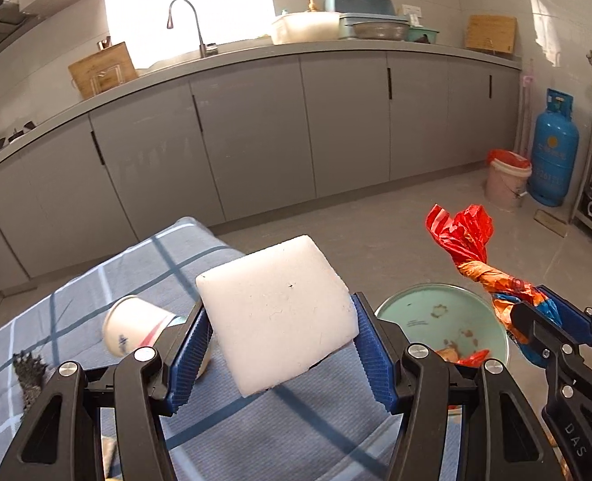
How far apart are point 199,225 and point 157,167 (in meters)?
0.690

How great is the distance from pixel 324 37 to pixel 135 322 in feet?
3.745

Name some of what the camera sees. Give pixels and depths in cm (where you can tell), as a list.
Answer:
- paper cup [133,331]: 19.8 cm
- basin [412,312]: 42.9 cm
- white foam block [276,309]: 10.4 cm
- black mesh scrubber [30,375]
- blue gas cylinder [555,150]
- pink bucket [505,179]: 106.3 cm

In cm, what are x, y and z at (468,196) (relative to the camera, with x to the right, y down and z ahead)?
(95.7, -23.3, 129.7)

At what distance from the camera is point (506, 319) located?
133 millimetres

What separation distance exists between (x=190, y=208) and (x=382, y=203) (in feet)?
2.992

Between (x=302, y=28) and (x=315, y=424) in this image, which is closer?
(x=315, y=424)

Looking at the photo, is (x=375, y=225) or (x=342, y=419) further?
(x=375, y=225)

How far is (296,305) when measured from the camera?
10.6 cm

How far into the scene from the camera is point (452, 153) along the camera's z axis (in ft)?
4.451

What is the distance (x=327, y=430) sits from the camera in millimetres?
175

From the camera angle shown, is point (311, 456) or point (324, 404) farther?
point (324, 404)

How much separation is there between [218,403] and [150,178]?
3.351ft

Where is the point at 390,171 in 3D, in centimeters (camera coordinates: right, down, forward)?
(47.7, -34.0, 130.8)

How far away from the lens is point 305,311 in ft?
0.345

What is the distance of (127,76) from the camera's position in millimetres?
1042

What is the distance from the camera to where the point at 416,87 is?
1.076m

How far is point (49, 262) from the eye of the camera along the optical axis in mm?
1007
